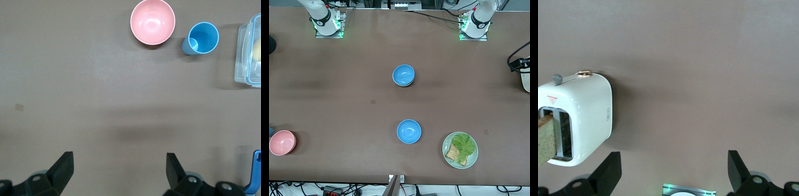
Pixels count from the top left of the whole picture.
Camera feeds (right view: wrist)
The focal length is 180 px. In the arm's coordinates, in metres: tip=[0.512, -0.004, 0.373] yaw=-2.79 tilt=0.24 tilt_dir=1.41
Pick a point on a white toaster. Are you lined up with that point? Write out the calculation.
White toaster: pixel (575, 119)
Spot straight below the gripper: (698, 69)
Offset right in the picture ≈ -0.286 m
Offset up in the picture ≈ -0.090 m
Picture right, in the arm's axes = (cos(yaw), sin(yaw)) = (cos(-2.79), sin(-2.79)) = (-0.939, -0.344)
Picture up, in the arm's axes = (-sin(yaw), cos(yaw)) = (0.344, -0.939)
Move = offset right × picture right + offset up × picture up = -0.286 × (-0.939, -0.344) + (-0.090) × (0.344, -0.939) = (0.238, 0.183) m
Goal = tip + move = (0.512, -0.004) + (0.238, 0.183) = (0.750, 0.179) m
Distance to move = √(0.238² + 0.183²) = 0.300 m
Lined up (within 0.02 m)? 0.300 ≥ 0.02, so no
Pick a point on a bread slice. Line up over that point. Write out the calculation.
Bread slice: pixel (544, 140)
Spot straight below the gripper: (698, 69)
Offset right in the picture ≈ -0.351 m
Offset up in the picture ≈ -0.132 m
Picture right, in the arm's axes = (cos(yaw), sin(yaw)) = (cos(-2.79), sin(-2.79)) = (-0.939, -0.344)
Picture up, in the arm's axes = (-sin(yaw), cos(yaw)) = (0.344, -0.939)
Move = offset right × picture right + offset up × picture up = -0.351 × (-0.939, -0.344) + (-0.132) × (0.344, -0.939) = (0.284, 0.245) m
Goal = tip + move = (0.512, -0.004) + (0.284, 0.245) = (0.796, 0.241) m
Distance to move = √(0.284² + 0.245²) = 0.375 m
Lined up before the move (within 0.02 m)? 0.375 ≥ 0.02, so no
